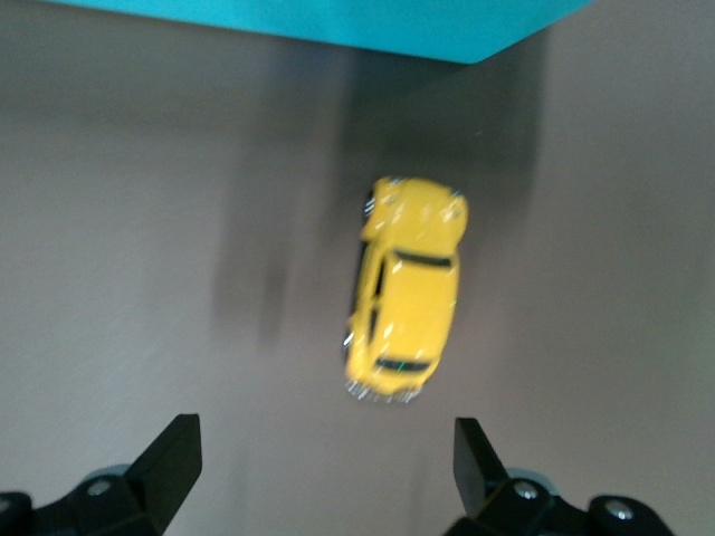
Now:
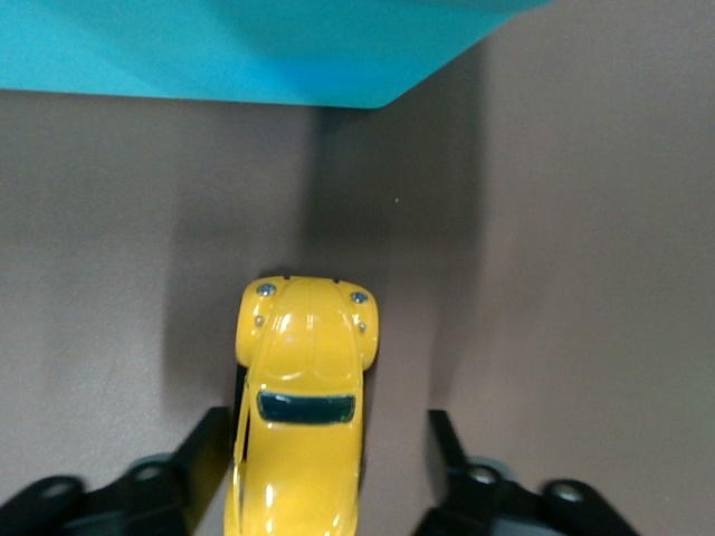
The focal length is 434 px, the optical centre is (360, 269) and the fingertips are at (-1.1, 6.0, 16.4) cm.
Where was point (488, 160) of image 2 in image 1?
[545, 112]
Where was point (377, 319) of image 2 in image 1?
[466, 210]
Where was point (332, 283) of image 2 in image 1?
[438, 182]
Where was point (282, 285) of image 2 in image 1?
[405, 178]
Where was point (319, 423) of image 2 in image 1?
[430, 270]
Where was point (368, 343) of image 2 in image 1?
[460, 225]
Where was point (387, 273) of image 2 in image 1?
[467, 185]
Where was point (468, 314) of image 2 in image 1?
[520, 224]
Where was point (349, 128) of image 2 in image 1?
[448, 77]
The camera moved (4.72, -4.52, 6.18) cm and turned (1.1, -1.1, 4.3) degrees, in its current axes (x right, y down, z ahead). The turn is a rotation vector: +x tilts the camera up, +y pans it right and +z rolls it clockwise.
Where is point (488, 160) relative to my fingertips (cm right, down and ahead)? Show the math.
In image 1: (545, 112)
Lens distortion: small
With the camera's turn undone = (545, 112) rotated by (-1.1, 1.1, -4.3) degrees = (542, 106)
Shift in x = 542 - 488 = 54 px
Pixels from centre = 542 - 360 = 182 px
Depth = (focal length · move right - pixels from centre · move ahead) / shift = (434 · 4.72 - 182 · 6.18) / 54 = (2048.48 - 1124.76) / 54 = 923.72 / 54 = 17.1 cm
Right of the camera = (x - centre x) · depth / focal length = (488 - 360) · 17.1 / 434 = 5.0 cm
Down from the camera = (y - centre y) · depth / focal length = (160 - 269) · 17.1 / 434 = -4.3 cm
Offset = (right, down, depth) - fingertips = (5.0, -4.3, 17.1) - (-1.1, 6.0, 16.4) = (6.1, -10.3, 0.7) cm
Between the fingers? no
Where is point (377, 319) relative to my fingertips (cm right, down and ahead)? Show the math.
In image 1: (466, 210)
Lens distortion: small
With the camera's turn undone = (466, 210) rotated by (-1.1, 1.1, -4.3) degrees = (470, 210)
Shift in y = 210 - 319 = -109 px
Pixels from centre = 210 - 269 = -59 px
Depth = (focal length · move down - pixels from centre · move ahead) / shift = (434 · (-4.52) - (-59) · 6.18) / (-109) = (-1961.68 - (-364.62)) / (-109) = -1597.06 / (-109) = 14.7 cm
Right of the camera = (x - centre x) · depth / focal length = (377 - 360) · 14.7 / 434 = 0.6 cm
Down from the camera = (y - centre y) · depth / focal length = (319 - 269) · 14.7 / 434 = 1.7 cm
Offset = (right, down, depth) - fingertips = (0.6, 1.7, 14.7) - (-1.1, 6.0, 16.4) = (1.7, -4.3, -1.7) cm
Between the fingers? no
